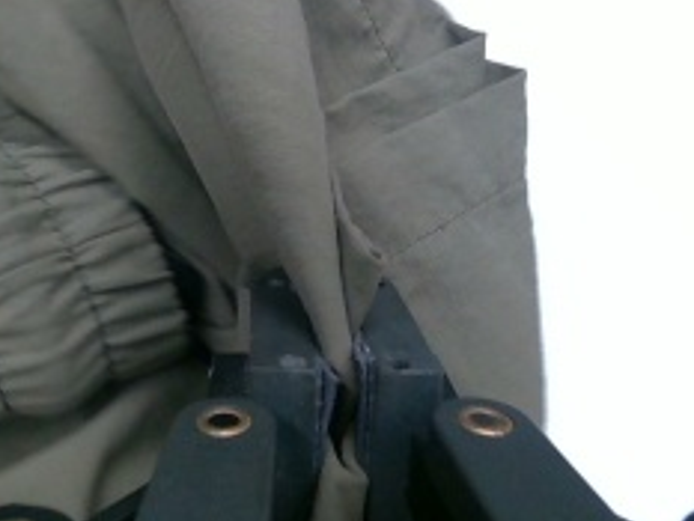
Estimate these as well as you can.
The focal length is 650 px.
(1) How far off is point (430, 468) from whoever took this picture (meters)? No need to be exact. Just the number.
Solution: 0.07
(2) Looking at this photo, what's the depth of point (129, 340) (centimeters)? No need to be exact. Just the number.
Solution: 12
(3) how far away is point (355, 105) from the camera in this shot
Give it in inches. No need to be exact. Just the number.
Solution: 4
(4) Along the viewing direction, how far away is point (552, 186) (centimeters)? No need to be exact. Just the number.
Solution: 21
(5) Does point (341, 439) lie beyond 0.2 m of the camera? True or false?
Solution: false
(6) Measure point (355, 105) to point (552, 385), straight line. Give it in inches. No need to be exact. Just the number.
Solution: 4
